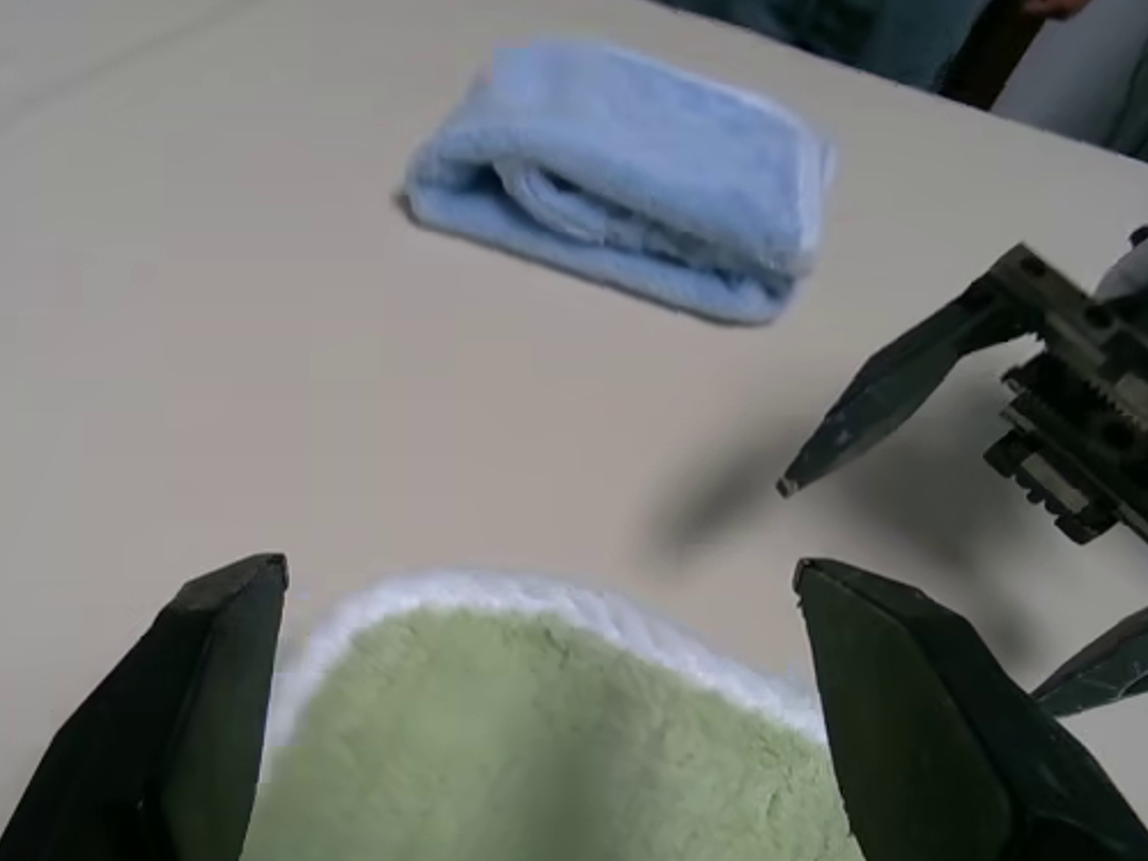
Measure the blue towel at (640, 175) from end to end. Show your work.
Actual size ≈ 14.2 cm
Edge pixels: (454, 114), (818, 234)
Apparent size = √((818 - 454)² + (234 - 114)²) = 383 px
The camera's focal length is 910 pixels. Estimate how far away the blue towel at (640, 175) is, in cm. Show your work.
Distance = focal length · actual size / apparent size = 910 · 14.2 / 383 = 33.7 cm
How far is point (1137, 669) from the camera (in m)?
0.189
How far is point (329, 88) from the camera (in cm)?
41.0
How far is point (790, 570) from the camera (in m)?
0.262
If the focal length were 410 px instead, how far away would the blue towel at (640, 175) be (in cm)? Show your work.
Distance = focal length · actual size / apparent size = 410 · 14.2 / 383 = 15.2 cm
